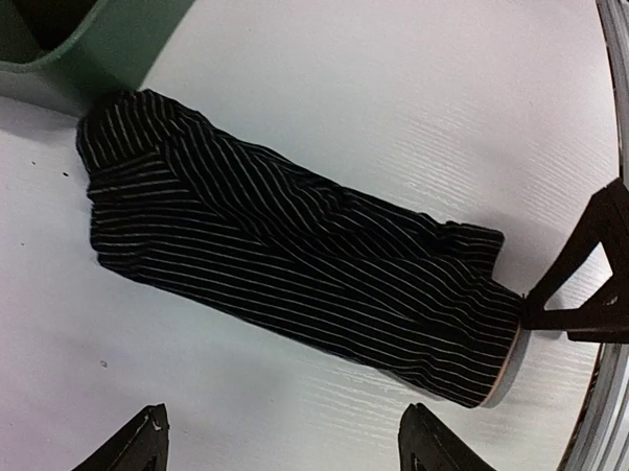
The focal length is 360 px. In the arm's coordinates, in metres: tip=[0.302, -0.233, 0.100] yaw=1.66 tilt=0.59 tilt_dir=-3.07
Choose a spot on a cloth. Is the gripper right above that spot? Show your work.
Cloth: pixel (207, 218)
Where the gripper would land: (282, 367)
Offset right in the image ≈ -0.039 m
Offset up in the image ≈ 0.079 m
Image right, in the arm's axes = (cos(yaw), sin(yaw)) = (cos(1.66), sin(1.66)) = (-0.089, 0.996)
Image up, in the arm's axes = (-sin(yaw), cos(yaw)) = (-0.996, -0.089)
Move = offset right × image right + offset up × image up = -0.039 × (-0.089, 0.996) + 0.079 × (-0.996, -0.089) = (-0.075, -0.046) m
New position = tip + move = (0.302, -0.233) + (-0.075, -0.046) = (0.227, -0.279) m
Length of the move = √((-0.075)² + (-0.046)²) = 0.088 m
Lined up (within 0.02 m)? 0.088 ≥ 0.02, so no
